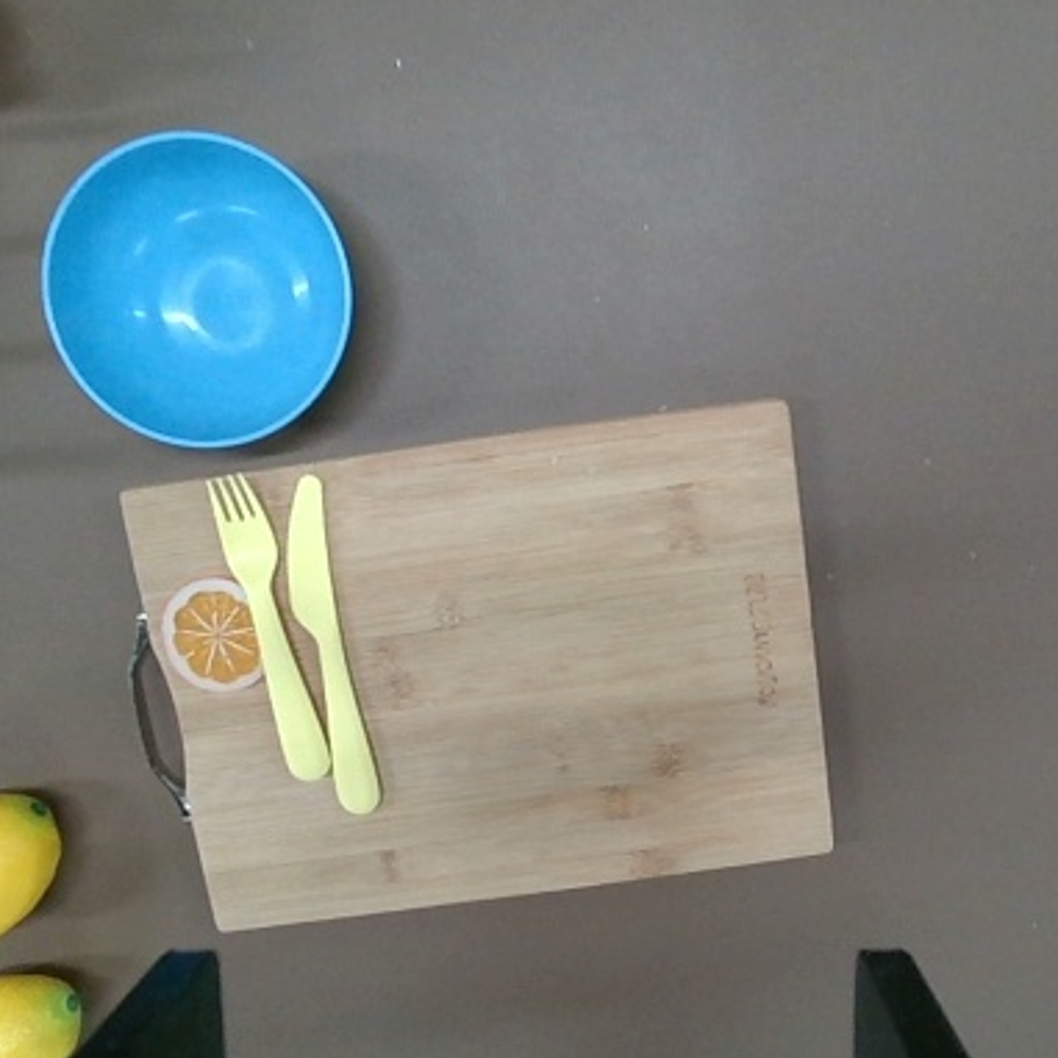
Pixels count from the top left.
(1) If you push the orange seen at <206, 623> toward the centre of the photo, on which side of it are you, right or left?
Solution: Left.
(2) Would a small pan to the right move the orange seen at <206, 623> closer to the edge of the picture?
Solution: Yes.
